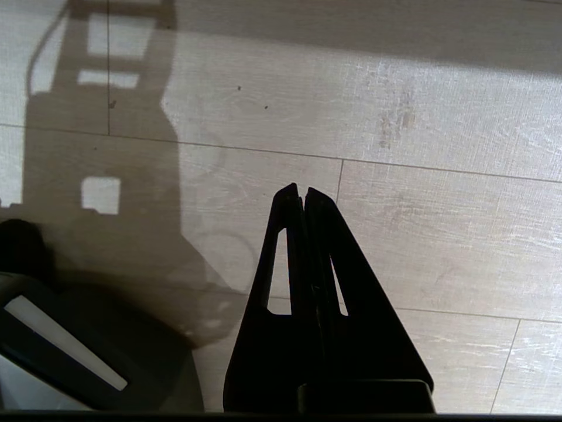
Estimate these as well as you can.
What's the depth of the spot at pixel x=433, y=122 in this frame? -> 454mm
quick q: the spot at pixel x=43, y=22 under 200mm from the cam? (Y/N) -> N
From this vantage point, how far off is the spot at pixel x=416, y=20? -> 424mm
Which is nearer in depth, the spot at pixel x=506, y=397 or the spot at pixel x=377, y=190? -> The spot at pixel x=377, y=190
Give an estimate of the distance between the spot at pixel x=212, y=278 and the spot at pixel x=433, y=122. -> 343mm
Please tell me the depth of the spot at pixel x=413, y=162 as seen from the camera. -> 466mm
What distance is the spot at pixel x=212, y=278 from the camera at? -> 508mm
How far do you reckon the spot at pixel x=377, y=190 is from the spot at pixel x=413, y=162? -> 55mm
